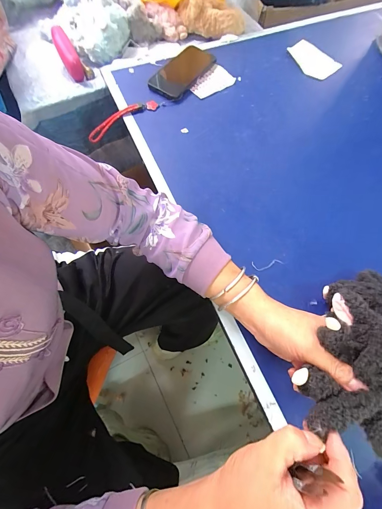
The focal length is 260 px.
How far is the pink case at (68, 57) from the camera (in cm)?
56.6
